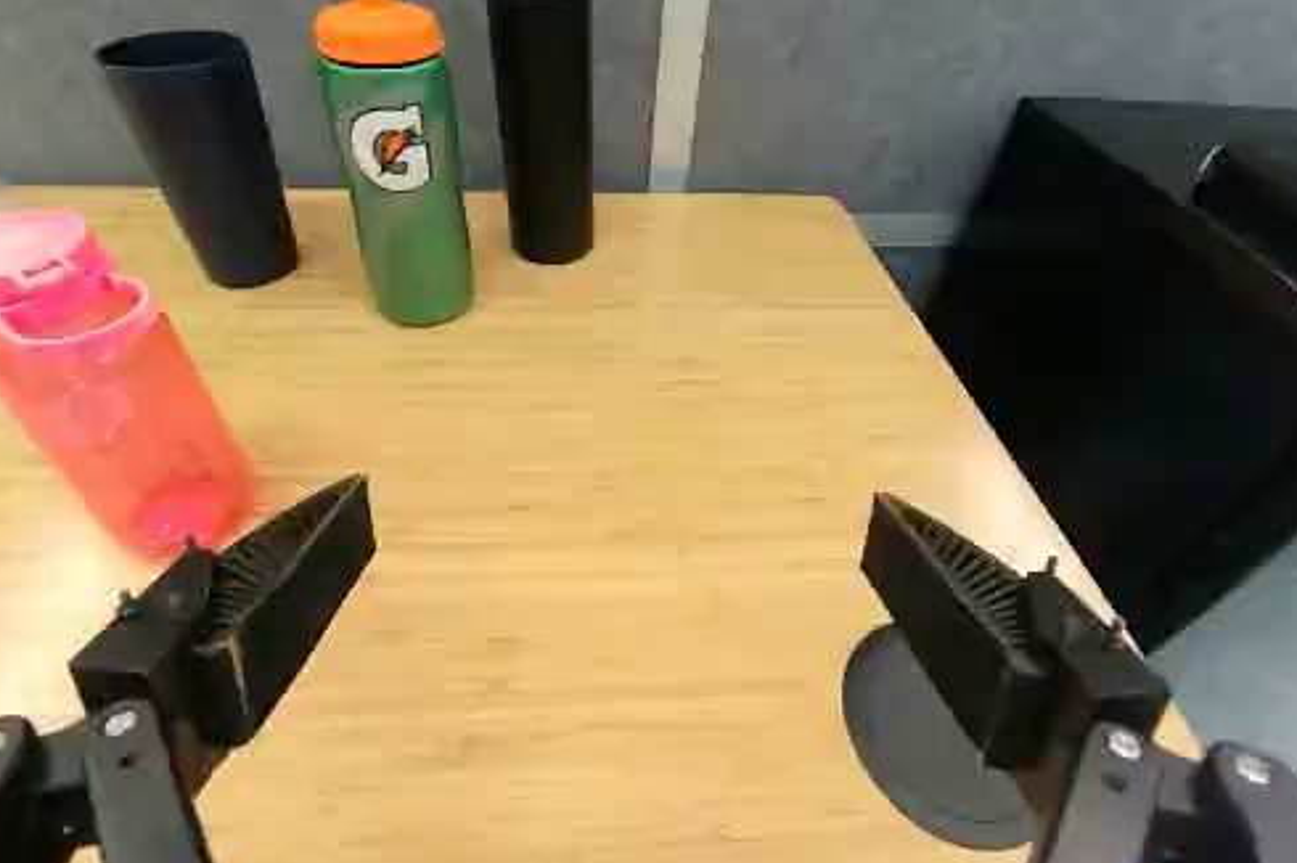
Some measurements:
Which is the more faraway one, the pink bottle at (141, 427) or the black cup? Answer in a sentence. It's the black cup.
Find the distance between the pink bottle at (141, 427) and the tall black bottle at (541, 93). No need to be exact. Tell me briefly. Looks like 32 cm.
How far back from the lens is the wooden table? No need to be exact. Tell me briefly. Depth: 26 cm.
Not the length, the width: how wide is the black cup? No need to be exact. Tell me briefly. About 8 cm, judging by the image.
